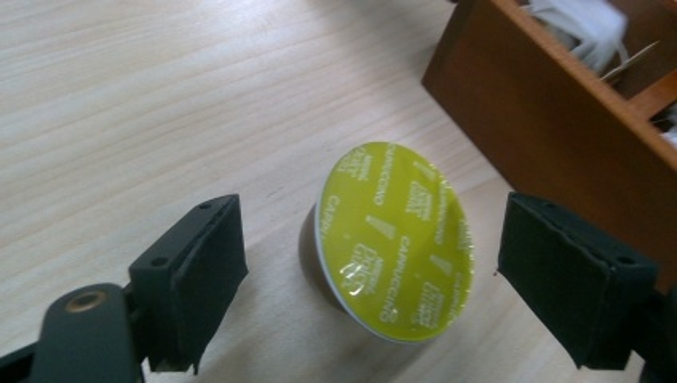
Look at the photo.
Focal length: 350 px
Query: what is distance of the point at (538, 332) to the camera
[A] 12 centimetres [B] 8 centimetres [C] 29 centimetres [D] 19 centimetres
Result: A
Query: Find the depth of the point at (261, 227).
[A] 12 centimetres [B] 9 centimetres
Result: A
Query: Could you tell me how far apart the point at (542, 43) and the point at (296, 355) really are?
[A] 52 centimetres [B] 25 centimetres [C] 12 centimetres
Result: C
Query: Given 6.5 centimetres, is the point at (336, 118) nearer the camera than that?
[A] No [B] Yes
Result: A
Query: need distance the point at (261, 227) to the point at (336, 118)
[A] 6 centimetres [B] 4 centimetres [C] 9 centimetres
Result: A
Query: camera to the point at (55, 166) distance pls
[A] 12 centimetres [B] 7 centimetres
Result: A
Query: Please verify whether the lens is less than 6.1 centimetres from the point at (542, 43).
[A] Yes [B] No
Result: B
